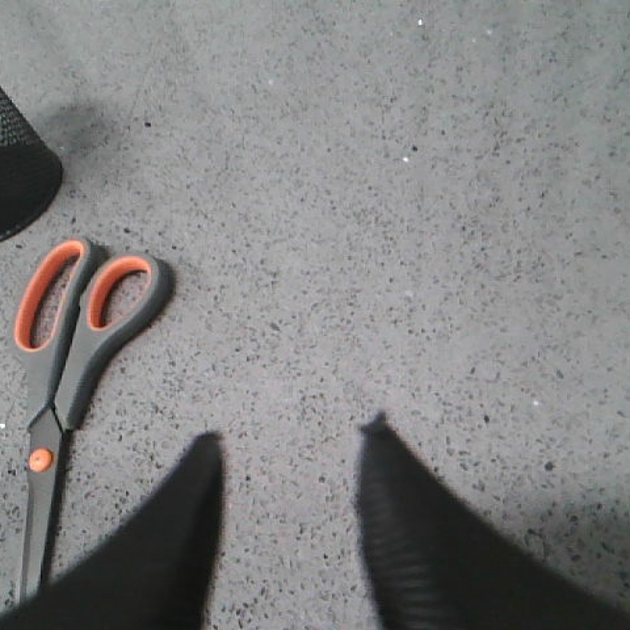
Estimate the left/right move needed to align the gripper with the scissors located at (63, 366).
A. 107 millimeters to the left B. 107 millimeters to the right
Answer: A. 107 millimeters to the left
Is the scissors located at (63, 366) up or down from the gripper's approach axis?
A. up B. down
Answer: B. down
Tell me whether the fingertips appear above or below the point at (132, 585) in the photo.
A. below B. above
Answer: B. above
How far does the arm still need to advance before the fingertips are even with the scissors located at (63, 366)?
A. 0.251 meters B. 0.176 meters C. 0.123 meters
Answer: B. 0.176 meters
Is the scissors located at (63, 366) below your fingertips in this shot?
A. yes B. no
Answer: B. no
